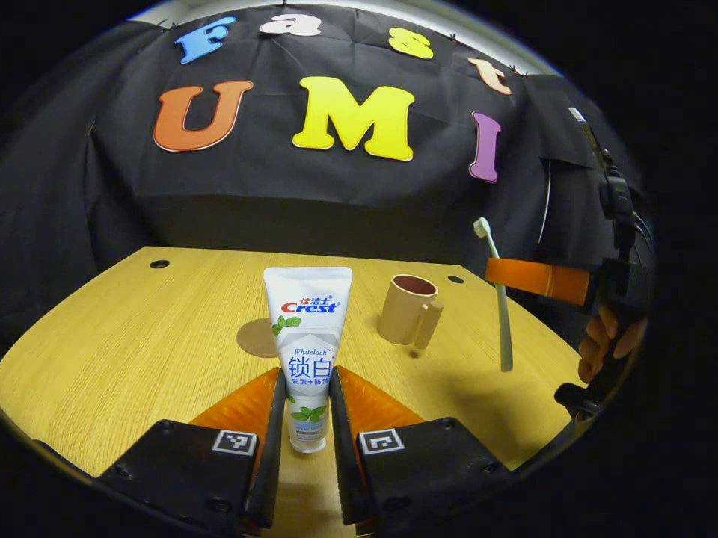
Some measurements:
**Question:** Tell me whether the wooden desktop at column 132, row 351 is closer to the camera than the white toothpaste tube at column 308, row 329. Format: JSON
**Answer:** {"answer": false}

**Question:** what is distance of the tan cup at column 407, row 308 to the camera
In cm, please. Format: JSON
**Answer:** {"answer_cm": 32.4}

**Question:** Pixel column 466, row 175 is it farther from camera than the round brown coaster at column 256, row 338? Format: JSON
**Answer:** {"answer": true}

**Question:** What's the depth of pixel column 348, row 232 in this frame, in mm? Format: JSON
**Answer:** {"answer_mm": 670}

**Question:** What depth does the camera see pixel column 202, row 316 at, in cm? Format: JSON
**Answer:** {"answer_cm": 30.2}

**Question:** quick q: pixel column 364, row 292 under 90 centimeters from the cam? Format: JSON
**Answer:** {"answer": true}

